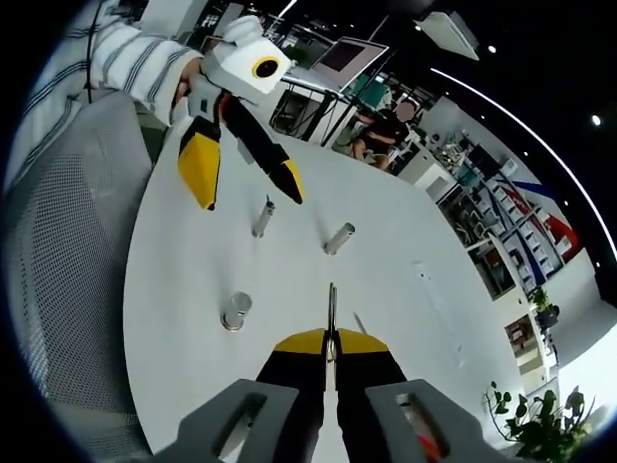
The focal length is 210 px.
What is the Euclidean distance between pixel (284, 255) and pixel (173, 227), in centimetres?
It's about 16.9 centimetres.
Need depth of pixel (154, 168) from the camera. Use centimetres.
Pixel (154, 168) sits about 29.0 centimetres away.
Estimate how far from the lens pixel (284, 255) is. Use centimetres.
Roughly 31.4 centimetres.
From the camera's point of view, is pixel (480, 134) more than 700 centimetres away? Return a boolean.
False
